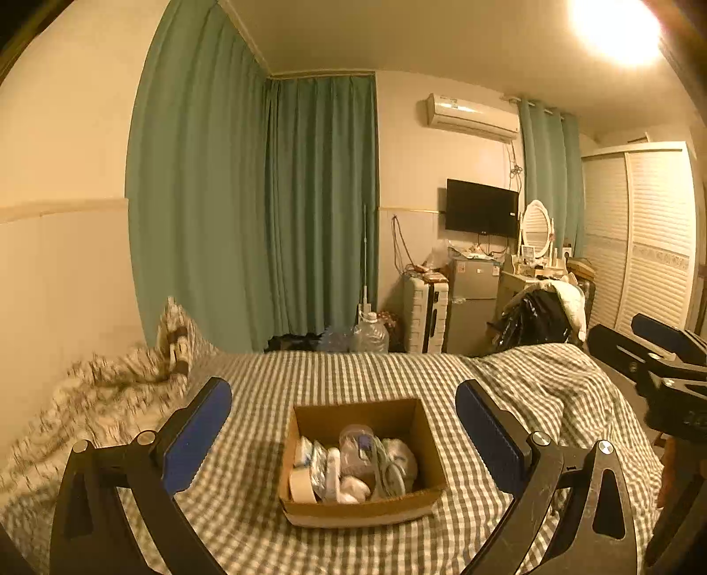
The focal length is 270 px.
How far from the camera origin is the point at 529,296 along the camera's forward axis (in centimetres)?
122.4

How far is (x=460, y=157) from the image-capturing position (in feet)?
6.354

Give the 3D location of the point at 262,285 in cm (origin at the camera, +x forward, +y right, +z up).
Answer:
(209.3, -64.0, 13.3)

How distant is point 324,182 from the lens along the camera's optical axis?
210.6 centimetres

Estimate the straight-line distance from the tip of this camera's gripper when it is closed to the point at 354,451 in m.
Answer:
0.326

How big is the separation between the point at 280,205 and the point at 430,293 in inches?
54.90

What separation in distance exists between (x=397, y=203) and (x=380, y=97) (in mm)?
1001

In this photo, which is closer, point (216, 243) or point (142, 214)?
point (142, 214)

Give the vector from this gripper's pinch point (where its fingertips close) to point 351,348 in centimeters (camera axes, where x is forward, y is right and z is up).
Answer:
(163.2, 5.6, -26.5)

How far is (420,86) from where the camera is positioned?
1.776 meters

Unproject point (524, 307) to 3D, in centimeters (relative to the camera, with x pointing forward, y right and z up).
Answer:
(123.2, 98.0, -2.4)

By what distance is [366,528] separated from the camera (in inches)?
11.81

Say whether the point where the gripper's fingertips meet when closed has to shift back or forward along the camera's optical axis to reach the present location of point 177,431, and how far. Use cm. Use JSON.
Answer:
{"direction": "back", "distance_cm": 6.2}

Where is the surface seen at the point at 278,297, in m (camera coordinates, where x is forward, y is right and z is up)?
(2.310, -0.560, 0.050)

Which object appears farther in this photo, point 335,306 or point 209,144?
point 335,306

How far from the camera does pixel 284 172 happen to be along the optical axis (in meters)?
2.069

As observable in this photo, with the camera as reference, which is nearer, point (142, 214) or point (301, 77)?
point (142, 214)

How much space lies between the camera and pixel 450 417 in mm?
505

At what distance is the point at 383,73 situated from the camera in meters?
1.766

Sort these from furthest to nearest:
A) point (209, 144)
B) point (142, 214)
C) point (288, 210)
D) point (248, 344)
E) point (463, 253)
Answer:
point (288, 210)
point (463, 253)
point (248, 344)
point (209, 144)
point (142, 214)

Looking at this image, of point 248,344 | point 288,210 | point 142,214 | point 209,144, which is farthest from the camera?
point 288,210

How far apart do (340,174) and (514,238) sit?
5.342 ft

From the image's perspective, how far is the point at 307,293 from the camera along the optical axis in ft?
7.762

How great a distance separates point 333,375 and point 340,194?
181.5 cm

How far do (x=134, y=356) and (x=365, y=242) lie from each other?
1970mm

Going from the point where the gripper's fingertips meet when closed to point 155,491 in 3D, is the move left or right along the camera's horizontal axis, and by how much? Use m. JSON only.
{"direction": "left", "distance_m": 0.049}

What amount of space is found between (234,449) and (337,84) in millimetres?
2617
